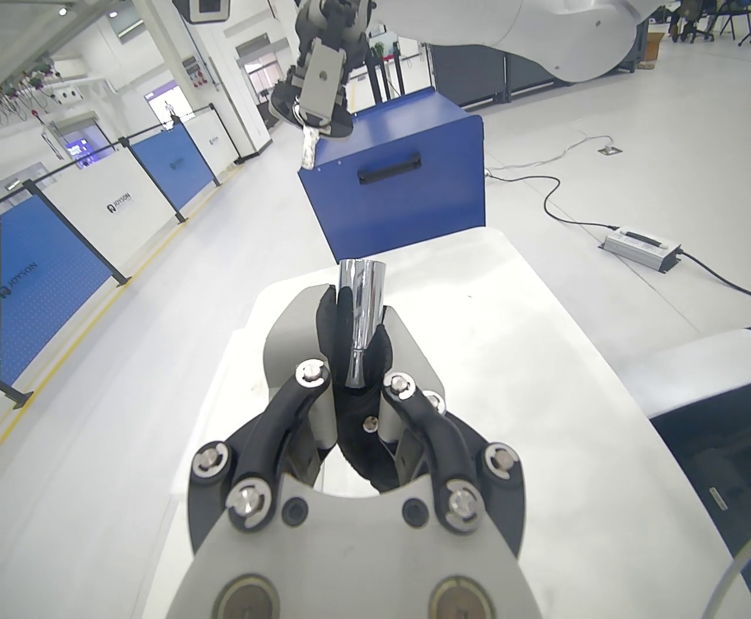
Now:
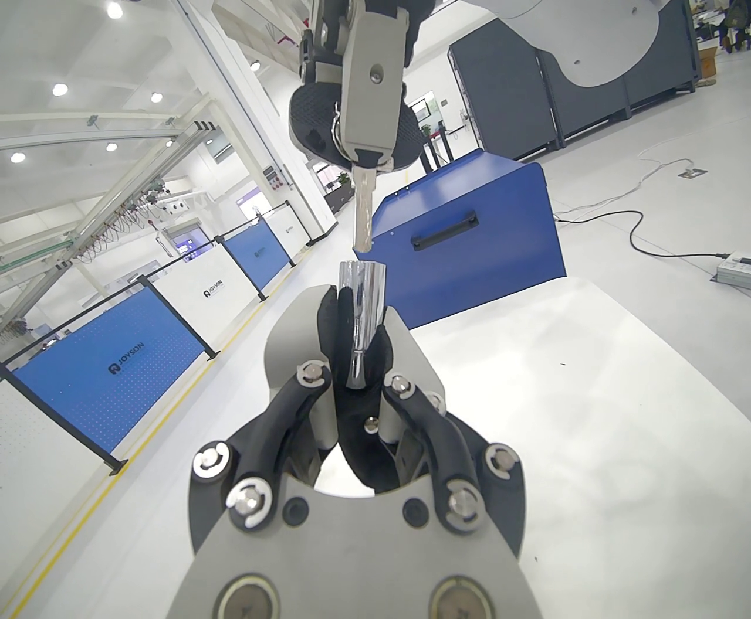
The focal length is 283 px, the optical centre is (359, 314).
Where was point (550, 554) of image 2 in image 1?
hidden
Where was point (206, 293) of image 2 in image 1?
[111, 207]
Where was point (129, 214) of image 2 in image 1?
[7, 101]
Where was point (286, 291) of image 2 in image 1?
[209, 213]
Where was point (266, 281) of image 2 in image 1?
[185, 200]
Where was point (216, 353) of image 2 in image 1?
[126, 279]
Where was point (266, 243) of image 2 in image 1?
[185, 153]
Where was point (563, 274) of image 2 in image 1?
[483, 224]
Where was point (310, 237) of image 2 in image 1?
[238, 153]
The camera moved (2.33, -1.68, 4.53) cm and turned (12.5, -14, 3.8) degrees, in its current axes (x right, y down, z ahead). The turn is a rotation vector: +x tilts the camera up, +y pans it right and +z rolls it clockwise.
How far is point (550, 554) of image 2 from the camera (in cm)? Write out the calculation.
Match in image 1: hidden, so can't triangulate
Estimated depth: about 23.2 cm
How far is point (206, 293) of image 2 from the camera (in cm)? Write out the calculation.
Match in image 1: (111, 207)
Lens distortion: too large to triangulate
Estimated depth: about 364.9 cm
